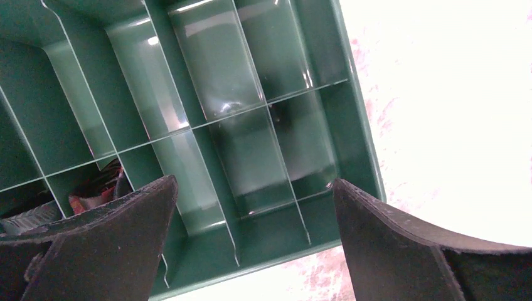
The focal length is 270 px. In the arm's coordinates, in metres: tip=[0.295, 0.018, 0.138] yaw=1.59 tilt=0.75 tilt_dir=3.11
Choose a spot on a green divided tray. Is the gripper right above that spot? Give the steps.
Green divided tray: pixel (198, 89)
Where the gripper would land: (254, 151)
Error right in the image ~ -0.054 m
Error up in the image ~ 0.061 m
Image right, in the arm's axes = (cos(yaw), sin(yaw)) = (cos(1.59), sin(1.59)) = (-0.019, 1.000)
Image up, in the arm's axes = (-sin(yaw), cos(yaw)) = (-1.000, -0.019)
Move = error right * image right + error up * image up = -0.054 * (-0.019, 1.000) + 0.061 * (-1.000, -0.019) = (-0.060, -0.055) m
Goal = tip + move = (0.295, 0.018) + (-0.060, -0.055) = (0.235, -0.037) m
Distance to move = sqrt((-0.060)**2 + (-0.055)**2) = 0.081 m
Lined up (within 0.02 m)? 0.081 >= 0.02, so no
